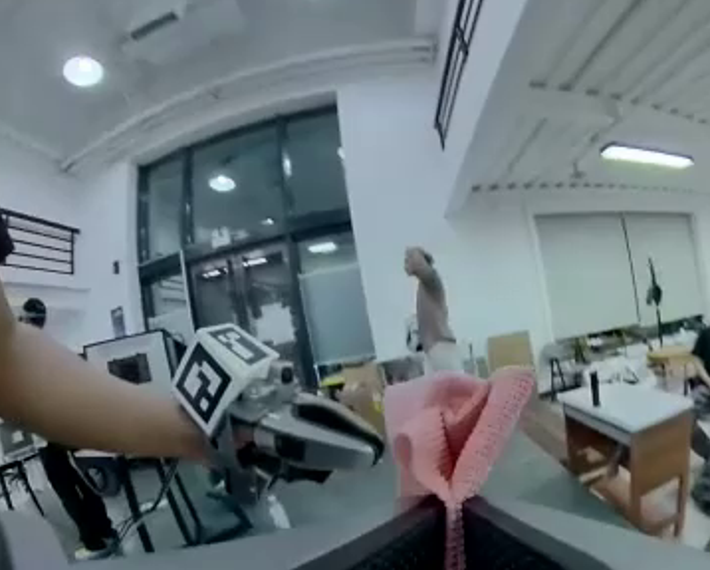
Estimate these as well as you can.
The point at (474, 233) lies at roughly 12.7 feet from the camera.
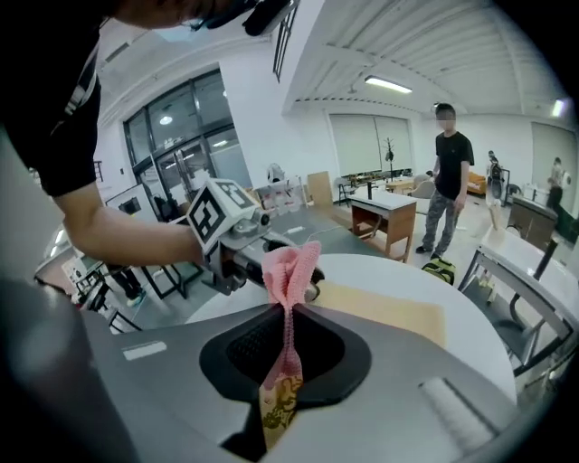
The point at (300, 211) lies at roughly 10.5 feet from the camera.
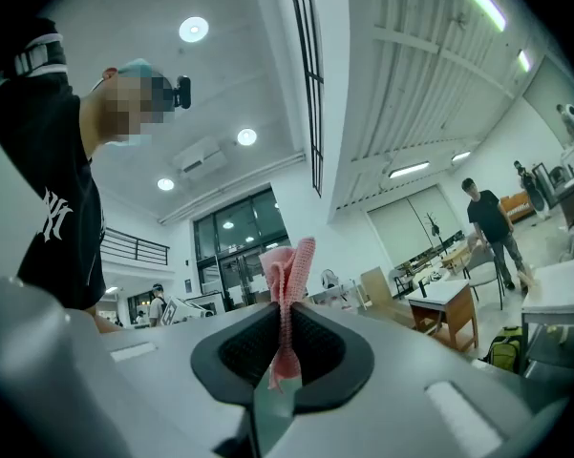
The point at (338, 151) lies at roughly 5.8 feet from the camera.
